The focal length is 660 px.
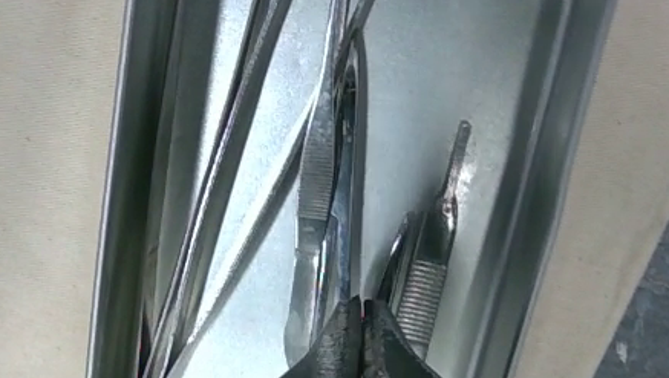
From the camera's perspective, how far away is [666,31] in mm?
146

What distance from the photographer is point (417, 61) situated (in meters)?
0.15

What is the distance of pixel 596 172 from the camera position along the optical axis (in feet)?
0.50

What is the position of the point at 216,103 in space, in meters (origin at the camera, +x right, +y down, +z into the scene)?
(-0.027, -0.019, 0.155)

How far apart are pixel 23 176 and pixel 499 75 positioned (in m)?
0.11

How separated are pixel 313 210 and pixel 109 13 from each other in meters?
0.06

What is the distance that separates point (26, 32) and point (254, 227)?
0.07 metres

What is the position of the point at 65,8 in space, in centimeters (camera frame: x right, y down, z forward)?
(-5.9, -4.0, 15.2)

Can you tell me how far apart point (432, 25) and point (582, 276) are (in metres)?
0.07

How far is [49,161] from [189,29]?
0.05 m

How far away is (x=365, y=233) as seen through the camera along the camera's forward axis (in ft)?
0.52

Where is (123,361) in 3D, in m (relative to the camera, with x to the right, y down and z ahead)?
(-0.053, 0.043, 0.165)

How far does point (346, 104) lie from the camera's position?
0.504 ft

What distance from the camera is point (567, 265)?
0.16m

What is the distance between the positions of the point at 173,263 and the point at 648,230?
0.375ft

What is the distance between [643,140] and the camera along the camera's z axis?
0.493 feet

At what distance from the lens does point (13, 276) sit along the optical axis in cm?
16.6

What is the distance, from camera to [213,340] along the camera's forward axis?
0.544 feet
